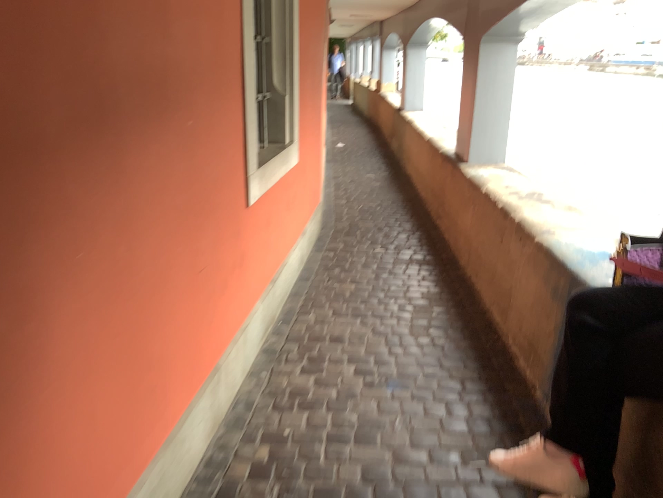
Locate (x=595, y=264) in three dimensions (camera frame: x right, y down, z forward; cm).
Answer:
(107, 6, 219)

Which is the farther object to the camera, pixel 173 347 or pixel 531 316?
pixel 531 316

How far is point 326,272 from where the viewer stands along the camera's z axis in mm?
3697

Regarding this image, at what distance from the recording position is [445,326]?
2.98m

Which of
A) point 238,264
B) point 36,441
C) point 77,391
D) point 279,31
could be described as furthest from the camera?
point 279,31

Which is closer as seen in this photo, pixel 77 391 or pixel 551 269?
pixel 77 391

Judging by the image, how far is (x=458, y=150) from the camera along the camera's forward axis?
13.2ft

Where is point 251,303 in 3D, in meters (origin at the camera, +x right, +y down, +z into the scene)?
(-0.35, 0.25, 2.59)

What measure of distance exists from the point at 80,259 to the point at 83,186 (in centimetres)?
15

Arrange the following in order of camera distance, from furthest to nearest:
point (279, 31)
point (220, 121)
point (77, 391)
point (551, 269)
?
point (279, 31) → point (551, 269) → point (220, 121) → point (77, 391)

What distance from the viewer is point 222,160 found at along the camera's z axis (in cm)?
204

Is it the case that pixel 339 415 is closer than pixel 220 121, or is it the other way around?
pixel 220 121

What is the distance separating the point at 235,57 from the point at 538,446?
1655mm

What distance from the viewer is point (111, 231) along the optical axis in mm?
1279

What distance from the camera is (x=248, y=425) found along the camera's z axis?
7.02 feet

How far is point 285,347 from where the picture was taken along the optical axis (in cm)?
273

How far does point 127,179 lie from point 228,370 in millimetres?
1144

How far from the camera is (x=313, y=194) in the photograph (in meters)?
4.32

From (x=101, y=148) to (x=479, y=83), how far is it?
125 inches

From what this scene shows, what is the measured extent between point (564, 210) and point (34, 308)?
2582 millimetres

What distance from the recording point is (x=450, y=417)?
2225 mm

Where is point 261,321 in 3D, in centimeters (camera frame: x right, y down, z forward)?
(-32, 36, 277)

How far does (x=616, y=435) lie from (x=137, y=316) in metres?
1.33
